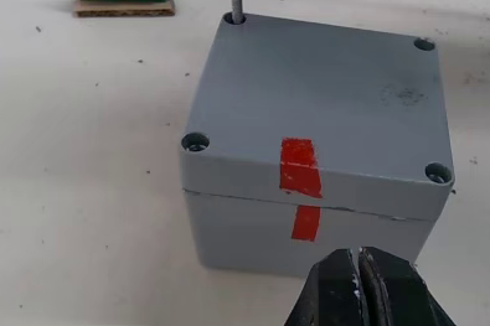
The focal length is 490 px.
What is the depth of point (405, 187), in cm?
13.4
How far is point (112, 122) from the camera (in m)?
0.21
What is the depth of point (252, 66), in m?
0.15
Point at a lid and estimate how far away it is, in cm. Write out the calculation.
Location: (321, 101)
Edge pixels: (195, 99), (448, 131)
Size in pixels = sqrt((448 - 195)^2 + (131 - 99)^2) = 255 px
Actual size ≈ 7.5 cm
Depth = focal length * actual size / size in pixels = 490 * 7.5 / 255 = 14.4 cm
